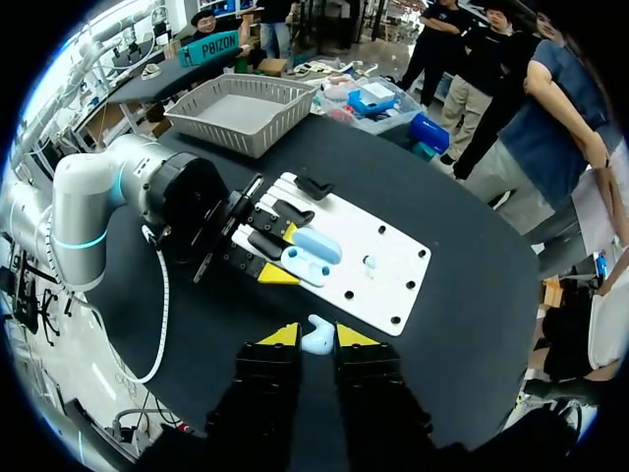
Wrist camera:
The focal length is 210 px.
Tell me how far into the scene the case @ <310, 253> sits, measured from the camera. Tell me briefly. I'd say 7.3 in.
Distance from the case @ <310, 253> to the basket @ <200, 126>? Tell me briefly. Approximately 15.8 in.
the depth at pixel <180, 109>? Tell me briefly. I'd say 15.0 in.
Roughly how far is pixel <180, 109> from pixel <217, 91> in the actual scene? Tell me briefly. It's about 5.6 in.
